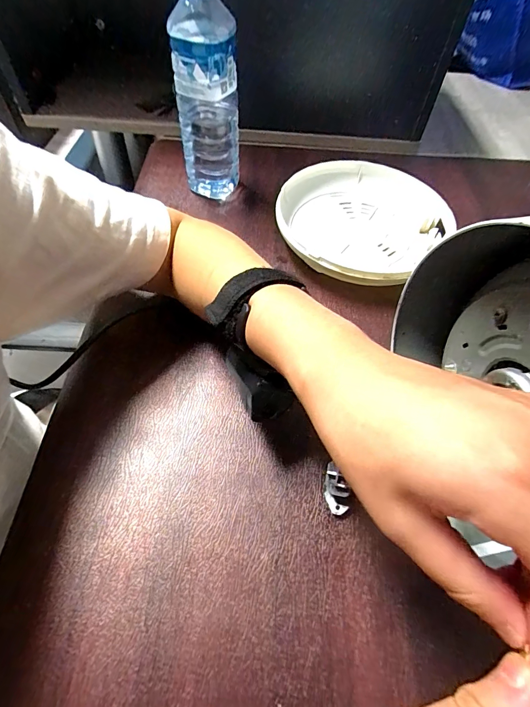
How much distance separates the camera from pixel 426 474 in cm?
11.8

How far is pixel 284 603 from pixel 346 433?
0.163 metres

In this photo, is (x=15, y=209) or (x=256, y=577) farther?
(x=256, y=577)

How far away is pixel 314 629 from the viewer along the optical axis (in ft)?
0.764

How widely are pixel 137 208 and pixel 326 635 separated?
1.079 ft

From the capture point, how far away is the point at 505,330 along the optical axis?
21.4 centimetres

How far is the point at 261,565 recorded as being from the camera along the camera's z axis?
0.251m

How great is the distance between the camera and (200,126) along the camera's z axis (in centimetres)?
41.8

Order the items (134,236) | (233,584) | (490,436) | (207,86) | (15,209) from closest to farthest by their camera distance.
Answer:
(490,436) < (15,209) < (233,584) < (134,236) < (207,86)

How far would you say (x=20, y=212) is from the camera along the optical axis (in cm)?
22.0

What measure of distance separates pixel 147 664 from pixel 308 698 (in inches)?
3.88

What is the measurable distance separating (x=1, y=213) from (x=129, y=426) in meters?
0.175

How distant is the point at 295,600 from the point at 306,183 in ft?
1.462

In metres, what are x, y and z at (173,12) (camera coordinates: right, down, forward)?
(-0.085, -0.320, 0.339)

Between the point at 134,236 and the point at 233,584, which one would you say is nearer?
the point at 233,584

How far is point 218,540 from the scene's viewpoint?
0.259 meters

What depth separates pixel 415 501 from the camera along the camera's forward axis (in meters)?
0.131

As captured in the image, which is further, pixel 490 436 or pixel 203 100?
pixel 203 100

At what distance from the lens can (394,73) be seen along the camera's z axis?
650 millimetres

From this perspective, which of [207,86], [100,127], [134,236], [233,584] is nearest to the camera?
[233,584]

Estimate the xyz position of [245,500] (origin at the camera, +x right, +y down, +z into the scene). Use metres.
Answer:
(-0.015, 0.112, 0.275)

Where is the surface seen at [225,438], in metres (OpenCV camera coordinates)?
(-0.033, 0.071, 0.300)

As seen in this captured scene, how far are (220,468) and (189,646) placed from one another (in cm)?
11.0
